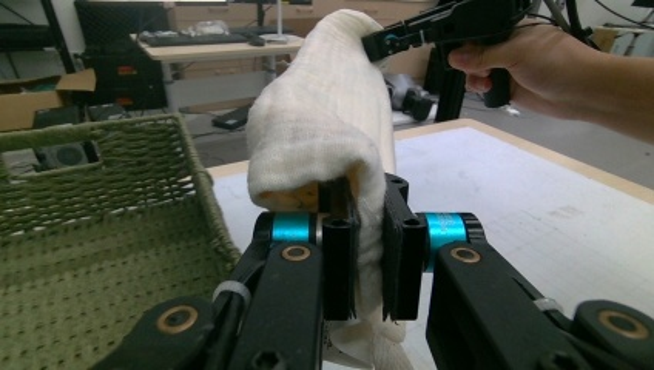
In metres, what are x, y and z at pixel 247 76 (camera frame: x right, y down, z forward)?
(-0.466, -0.637, 1.953)

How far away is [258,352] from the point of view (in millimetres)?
47

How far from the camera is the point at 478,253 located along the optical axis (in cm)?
7.1

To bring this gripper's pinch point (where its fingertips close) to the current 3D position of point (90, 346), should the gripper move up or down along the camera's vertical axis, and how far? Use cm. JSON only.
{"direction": "down", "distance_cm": 11.8}

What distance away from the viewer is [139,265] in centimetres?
33.3

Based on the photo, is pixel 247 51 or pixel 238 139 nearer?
pixel 247 51

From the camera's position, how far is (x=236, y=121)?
233.9cm

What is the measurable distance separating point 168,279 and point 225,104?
95.58 inches

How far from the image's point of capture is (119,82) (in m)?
2.405

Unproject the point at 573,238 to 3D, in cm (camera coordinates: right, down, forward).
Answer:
(30.6, 6.6, 41.4)

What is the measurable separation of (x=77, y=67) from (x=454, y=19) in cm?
294.8

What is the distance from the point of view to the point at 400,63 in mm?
3178

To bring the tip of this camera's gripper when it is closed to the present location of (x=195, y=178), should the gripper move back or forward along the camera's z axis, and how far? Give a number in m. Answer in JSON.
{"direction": "forward", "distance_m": 0.181}

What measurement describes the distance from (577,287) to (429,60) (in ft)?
10.586

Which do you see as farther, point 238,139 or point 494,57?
point 238,139

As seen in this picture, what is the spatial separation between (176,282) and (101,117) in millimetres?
1564

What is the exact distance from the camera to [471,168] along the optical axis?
56.6 cm

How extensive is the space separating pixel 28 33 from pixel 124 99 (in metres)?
0.683

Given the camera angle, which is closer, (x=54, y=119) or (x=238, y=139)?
(x=54, y=119)

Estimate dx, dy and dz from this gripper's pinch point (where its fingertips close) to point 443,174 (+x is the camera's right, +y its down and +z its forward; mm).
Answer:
(178, -24, 427)

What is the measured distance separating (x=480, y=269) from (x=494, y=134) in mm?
733

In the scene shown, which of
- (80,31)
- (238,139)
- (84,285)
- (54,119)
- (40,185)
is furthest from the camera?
(80,31)

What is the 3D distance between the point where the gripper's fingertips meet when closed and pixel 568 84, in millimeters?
259

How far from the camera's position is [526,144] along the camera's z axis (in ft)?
2.216

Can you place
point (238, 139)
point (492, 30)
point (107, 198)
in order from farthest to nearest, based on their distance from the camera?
point (238, 139)
point (107, 198)
point (492, 30)

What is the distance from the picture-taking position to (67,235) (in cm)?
36.7

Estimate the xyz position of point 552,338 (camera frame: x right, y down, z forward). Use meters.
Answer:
(0.033, 0.022, 0.049)
